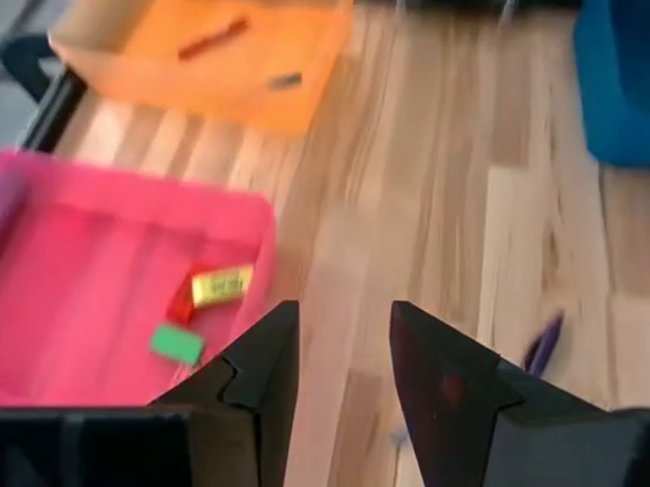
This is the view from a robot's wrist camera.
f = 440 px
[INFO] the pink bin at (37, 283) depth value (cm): 37
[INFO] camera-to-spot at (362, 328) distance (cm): 34
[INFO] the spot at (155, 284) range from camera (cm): 36
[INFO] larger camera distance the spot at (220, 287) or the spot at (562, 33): spot at (562, 33)
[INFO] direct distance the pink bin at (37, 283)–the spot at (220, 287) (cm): 17
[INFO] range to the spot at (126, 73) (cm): 42
